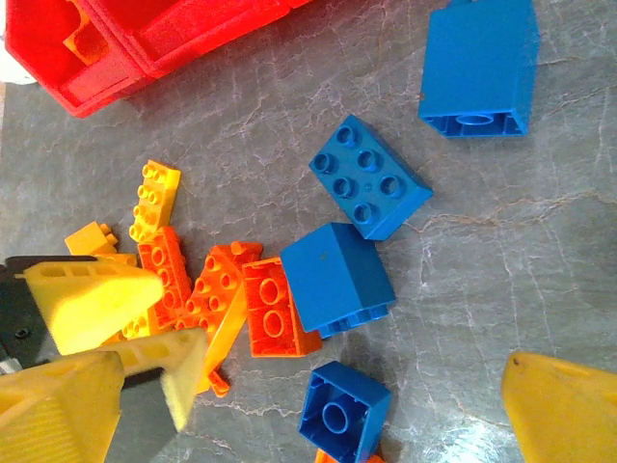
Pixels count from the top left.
The one-stud blue brick seen at x=343, y=415 has a depth from the camera of 168mm.
From the viewpoint of this photo, point x=376, y=267 is 169mm away.
Point x=228, y=367 sits 237mm from the camera.
With point x=468, y=272 set to zero depth, point x=199, y=114 sits at 113mm.
Point x=443, y=100 has a depth from the camera of 130mm.
From point x=443, y=100 to the one-stud blue brick seen at x=343, y=415 it is 137mm.
In this image, the depth of point x=485, y=369 is roughly 148mm.
